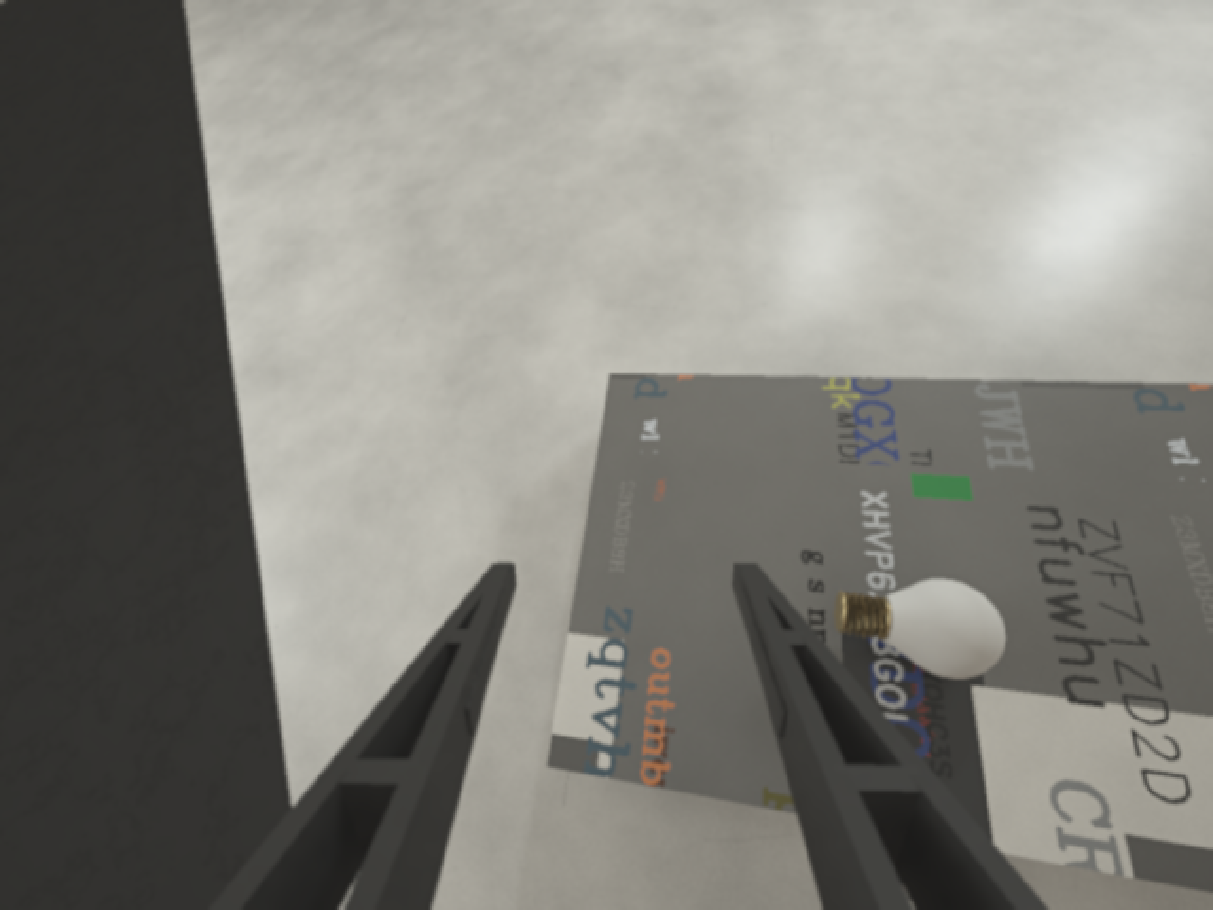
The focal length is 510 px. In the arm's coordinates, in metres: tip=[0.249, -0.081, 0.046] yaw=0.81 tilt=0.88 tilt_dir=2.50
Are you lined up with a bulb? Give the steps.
Bulb: pixel (929, 626)
Where the gripper would land, going straight down: (648, 612)
Gap right in the picture ~ 0.074 m
Gap up in the picture ~ -0.008 m
Picture right, in the arm's axes = (cos(yaw), sin(yaw)) = (cos(0.81), sin(0.81)) = (0.689, 0.724)
Picture up, in the arm's axes = (-sin(yaw), cos(yaw)) = (-0.724, 0.689)
Move = gap right * picture right + gap up * picture up = 0.074 * (0.689, 0.724) + (-0.008) * (-0.724, 0.689) = (0.057, 0.048) m
New position = tip + move = (0.249, -0.081) + (0.057, 0.048) = (0.306, -0.033) m
Length of the move = sqrt(0.057**2 + 0.048**2) = 0.075 m
Lined up (within 0.02 m)? 0.075 >= 0.02, so no
